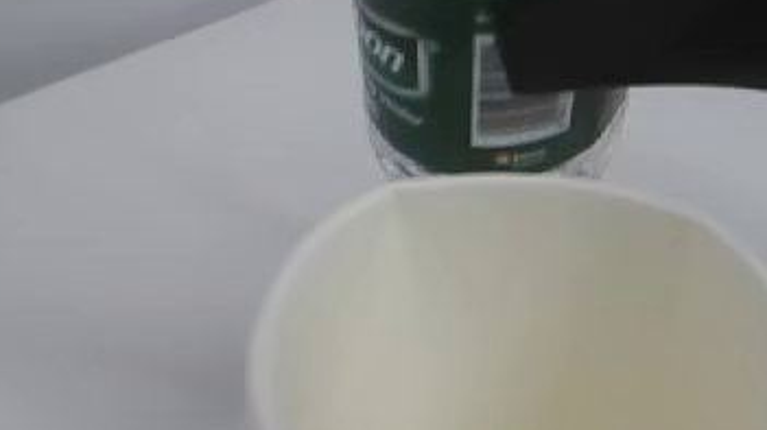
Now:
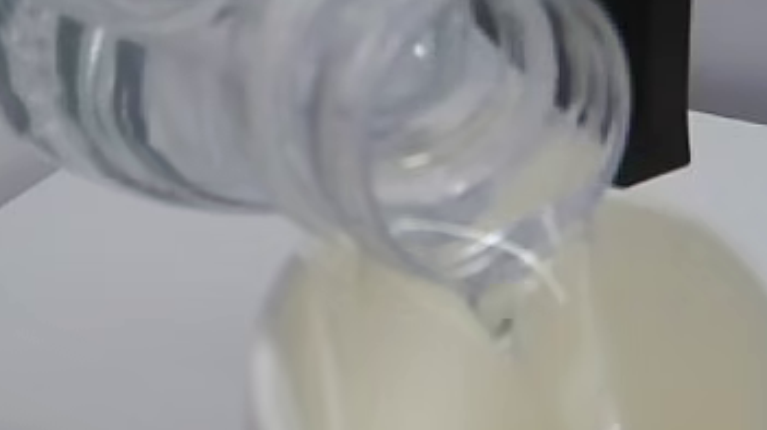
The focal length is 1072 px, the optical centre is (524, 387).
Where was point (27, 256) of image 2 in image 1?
[190, 85]
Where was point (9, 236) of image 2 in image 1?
[176, 67]
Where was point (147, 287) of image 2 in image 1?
[298, 127]
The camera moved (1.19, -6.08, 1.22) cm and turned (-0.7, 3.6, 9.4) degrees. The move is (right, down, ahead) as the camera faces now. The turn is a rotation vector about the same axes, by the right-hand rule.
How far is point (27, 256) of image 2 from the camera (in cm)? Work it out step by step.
Match in image 1: (190, 85)
Lens distortion: small
Without the rotation = (190, 85) rotated by (0.7, -3.6, -9.4) degrees = (66, 129)
Disparity in y = 129 − 256 = -127 px
Pixels from centre = 129 − 387 = -258 px
Depth = (focal length × move down − pixels from centre × move ahead) ÷ disparity = (1072 × (-6.08) − (-258) × 1.22) ÷ (-127) = (-6517.76 − (-314.76)) ÷ (-127) = -6203 ÷ (-127) = 48.8 cm
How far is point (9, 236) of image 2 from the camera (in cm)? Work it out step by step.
Match in image 1: (176, 67)
Lens distortion: small
Without the rotation = (176, 67) rotated by (0.7, -3.6, -9.4) degrees = (48, 113)
Disparity in y = 113 − 236 = -123 px
Pixels from centre = 113 − 387 = -274 px
Depth = (focal length × move down − pixels from centre × move ahead) ÷ disparity = (1072 × (-6.08) − (-274) × 1.22) ÷ (-123) = (-6517.76 − (-334.28)) ÷ (-123) = -6183.48 ÷ (-123) = 50.3 cm
